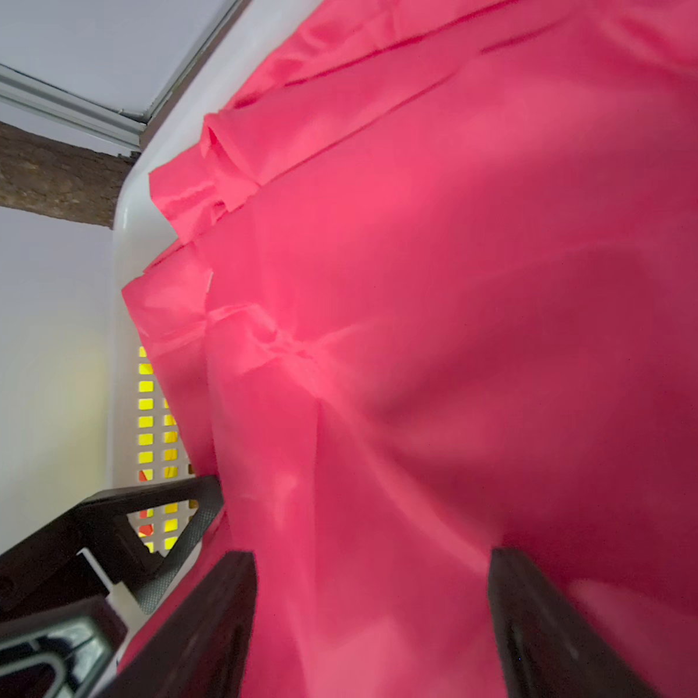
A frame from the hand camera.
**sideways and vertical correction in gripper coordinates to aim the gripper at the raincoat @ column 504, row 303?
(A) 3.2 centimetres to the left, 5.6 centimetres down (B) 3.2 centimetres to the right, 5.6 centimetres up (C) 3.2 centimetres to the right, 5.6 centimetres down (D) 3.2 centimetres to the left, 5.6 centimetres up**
(B) 3.2 centimetres to the right, 5.6 centimetres up

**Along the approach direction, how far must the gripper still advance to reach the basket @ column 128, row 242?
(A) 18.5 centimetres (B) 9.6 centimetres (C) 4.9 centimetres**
(A) 18.5 centimetres

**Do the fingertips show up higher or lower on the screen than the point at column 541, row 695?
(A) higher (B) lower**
(A) higher

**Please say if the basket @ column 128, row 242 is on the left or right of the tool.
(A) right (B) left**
(B) left

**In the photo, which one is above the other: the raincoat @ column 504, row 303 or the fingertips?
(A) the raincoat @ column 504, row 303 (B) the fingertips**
(A) the raincoat @ column 504, row 303

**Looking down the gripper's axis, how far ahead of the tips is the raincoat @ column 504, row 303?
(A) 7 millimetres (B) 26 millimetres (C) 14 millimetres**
(B) 26 millimetres

